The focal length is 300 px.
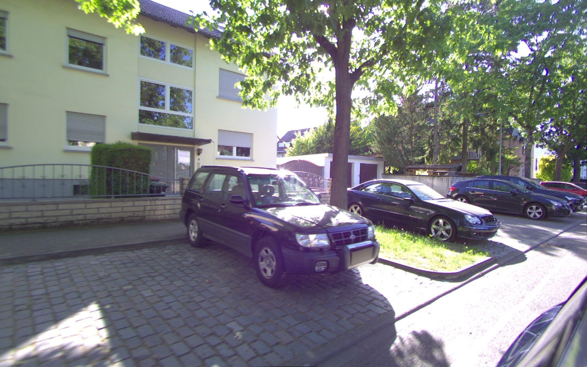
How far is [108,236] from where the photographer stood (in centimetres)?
606

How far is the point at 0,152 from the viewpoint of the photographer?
9.59 meters

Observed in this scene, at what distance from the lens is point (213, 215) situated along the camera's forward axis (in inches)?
207

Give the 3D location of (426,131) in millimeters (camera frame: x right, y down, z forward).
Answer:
(10254, -3466, 22655)

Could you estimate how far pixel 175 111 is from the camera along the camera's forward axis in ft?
43.0

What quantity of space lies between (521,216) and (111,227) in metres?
14.1

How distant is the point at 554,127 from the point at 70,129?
125 feet

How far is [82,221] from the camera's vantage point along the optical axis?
6932 millimetres

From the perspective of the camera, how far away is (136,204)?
25.1 feet

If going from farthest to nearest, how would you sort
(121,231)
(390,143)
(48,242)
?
1. (390,143)
2. (121,231)
3. (48,242)

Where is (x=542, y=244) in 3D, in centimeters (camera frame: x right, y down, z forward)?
(614, 151, 737)

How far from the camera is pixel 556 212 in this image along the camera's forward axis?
11.6 metres

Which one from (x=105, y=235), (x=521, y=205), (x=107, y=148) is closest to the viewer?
(x=105, y=235)

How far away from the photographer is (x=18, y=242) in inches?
211

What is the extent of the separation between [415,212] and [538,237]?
11.1ft

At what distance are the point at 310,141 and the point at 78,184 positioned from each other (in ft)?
67.1

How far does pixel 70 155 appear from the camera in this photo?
35.2ft

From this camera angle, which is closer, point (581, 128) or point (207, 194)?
point (207, 194)

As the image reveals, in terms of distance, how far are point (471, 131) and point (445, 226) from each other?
2269 centimetres

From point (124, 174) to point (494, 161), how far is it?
1091 inches

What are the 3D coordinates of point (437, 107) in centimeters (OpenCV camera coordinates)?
(1050, -496, 2157)

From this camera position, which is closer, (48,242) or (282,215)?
(282,215)

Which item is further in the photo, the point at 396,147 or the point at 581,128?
the point at 581,128
